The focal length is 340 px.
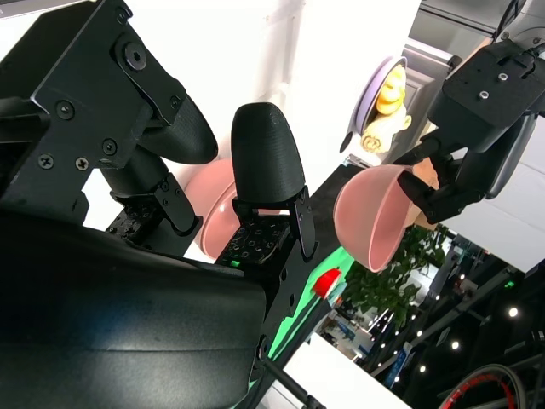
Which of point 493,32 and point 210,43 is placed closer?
point 210,43

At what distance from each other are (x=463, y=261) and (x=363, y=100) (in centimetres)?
504.9

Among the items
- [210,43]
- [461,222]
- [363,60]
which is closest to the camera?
[210,43]

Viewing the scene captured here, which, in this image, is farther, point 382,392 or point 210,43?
point 382,392

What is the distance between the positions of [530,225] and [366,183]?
2214mm

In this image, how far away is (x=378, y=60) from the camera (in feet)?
2.190

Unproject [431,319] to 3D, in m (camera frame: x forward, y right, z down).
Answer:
(5.011, 2.351, 1.690)

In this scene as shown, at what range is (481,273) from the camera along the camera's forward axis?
15.738 ft

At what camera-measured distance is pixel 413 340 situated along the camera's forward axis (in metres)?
4.976

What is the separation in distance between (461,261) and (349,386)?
12.392 ft

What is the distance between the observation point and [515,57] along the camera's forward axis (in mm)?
236

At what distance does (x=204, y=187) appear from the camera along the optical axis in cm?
34.4

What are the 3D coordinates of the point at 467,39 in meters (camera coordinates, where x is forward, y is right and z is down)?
(1.672, 0.969, -0.842)

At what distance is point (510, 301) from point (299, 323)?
174.40 inches

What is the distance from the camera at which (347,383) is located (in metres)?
1.954

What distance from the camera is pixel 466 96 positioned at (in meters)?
0.228

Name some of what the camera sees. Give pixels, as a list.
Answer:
- lifted bowl (375,217)

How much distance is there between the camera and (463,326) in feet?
15.652
